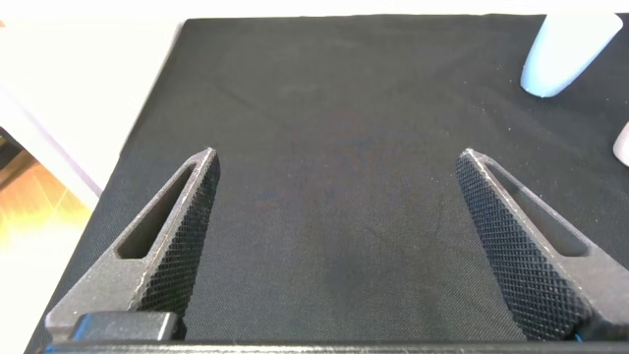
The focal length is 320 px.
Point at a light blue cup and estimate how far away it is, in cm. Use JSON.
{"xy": [564, 54], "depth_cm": 39.4}
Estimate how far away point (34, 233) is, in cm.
111.4
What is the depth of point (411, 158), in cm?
39.5
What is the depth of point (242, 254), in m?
0.329
